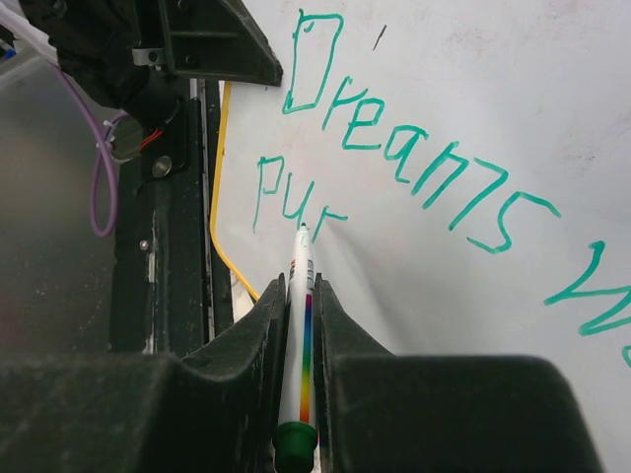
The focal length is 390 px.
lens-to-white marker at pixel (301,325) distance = 119 millimetres.
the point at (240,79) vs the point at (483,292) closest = The point at (483,292).
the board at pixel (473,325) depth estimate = 176 millimetres.
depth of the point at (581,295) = 139 millimetres.
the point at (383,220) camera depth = 195 millimetres.
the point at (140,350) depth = 406 millimetres.
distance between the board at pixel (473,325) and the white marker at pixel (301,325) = 96 millimetres.
